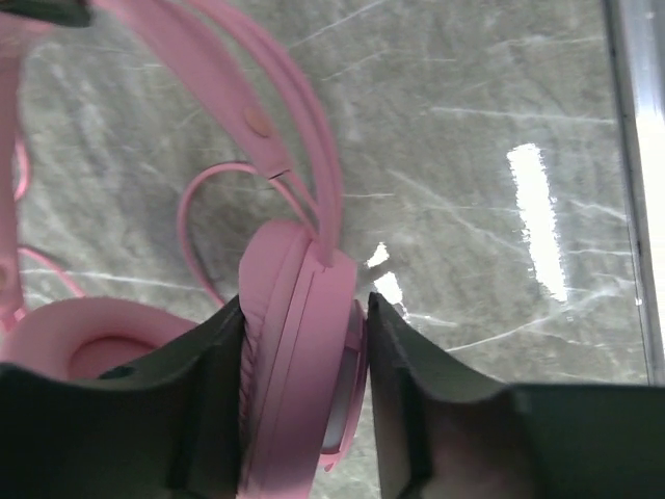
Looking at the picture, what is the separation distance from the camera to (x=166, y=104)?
0.243 m

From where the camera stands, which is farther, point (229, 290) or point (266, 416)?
point (229, 290)

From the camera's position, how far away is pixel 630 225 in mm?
222

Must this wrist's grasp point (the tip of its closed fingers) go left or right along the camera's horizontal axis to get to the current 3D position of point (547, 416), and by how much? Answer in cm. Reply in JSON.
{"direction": "right", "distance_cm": 2.7}

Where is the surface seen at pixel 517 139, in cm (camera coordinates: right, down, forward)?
(10.0, -6.0, 21.7)

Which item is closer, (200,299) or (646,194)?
(646,194)

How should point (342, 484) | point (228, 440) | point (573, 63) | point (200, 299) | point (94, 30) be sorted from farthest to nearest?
point (342, 484) → point (200, 299) → point (94, 30) → point (573, 63) → point (228, 440)

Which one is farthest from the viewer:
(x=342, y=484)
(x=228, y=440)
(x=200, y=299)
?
(x=342, y=484)

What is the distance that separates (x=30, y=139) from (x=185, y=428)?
0.273 m

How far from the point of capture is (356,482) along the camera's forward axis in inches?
12.63

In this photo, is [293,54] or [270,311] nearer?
[270,311]

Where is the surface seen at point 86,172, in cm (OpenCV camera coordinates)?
(-16.2, -5.3, 26.7)

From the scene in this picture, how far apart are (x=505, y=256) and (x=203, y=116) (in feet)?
0.649

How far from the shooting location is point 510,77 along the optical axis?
0.681 feet

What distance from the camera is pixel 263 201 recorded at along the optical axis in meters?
0.253

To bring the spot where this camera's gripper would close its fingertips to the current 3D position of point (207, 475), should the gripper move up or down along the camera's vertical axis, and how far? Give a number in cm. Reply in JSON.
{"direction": "down", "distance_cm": 3.4}

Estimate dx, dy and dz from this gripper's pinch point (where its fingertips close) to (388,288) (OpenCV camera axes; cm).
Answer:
(4.2, 0.5, 11.0)

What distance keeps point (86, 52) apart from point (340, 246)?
192 mm

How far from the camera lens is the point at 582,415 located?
0.113ft

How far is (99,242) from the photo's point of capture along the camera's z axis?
0.933 ft

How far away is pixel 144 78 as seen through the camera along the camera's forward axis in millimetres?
240

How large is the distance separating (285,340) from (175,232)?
0.186m

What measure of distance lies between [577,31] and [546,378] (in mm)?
202

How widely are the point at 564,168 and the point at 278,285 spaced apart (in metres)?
0.180

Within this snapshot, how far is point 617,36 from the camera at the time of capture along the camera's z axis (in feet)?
0.637

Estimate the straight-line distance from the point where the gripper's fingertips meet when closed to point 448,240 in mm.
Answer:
122

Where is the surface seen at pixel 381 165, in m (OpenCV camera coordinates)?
(0.029, -0.050, 0.234)
